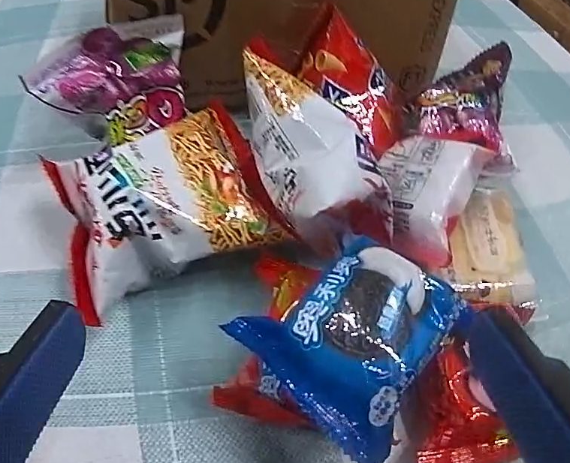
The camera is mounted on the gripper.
Input: Does the spot at x=78, y=452 lie farther from the camera than the spot at x=476, y=70?
Output: no
Input: distance from the spot at x=169, y=444 to the spot at x=425, y=35? I need it in centimeters. Just the number.
Output: 26.3
Input: Distance of the spot at x=476, y=70 relative to the spot at x=242, y=169? I need it in centimeters. Just the number.
Output: 15.3
Input: Is the spot at x=540, y=8 set back farther from the camera than the spot at x=169, y=444?
Output: yes
Input: how far is it the spot at x=486, y=412 to the spot at x=540, y=8
I need it in centimeters. Just the number.
Output: 149.2
Input: What distance is the spot at x=425, y=35 from the camera at? I need it in centimeters. Just the number.
Output: 26.2
Input: Could you figure out which of the spot at x=242, y=169 and the spot at x=486, y=412 is farther away?
Output: spot at x=242, y=169
